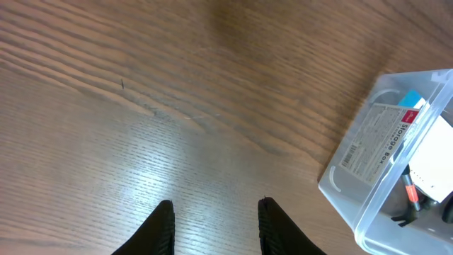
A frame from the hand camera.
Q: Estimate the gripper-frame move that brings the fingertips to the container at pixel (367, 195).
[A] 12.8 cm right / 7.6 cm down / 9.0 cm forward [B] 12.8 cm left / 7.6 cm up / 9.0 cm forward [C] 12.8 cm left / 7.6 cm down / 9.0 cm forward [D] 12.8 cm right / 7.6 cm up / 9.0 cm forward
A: A
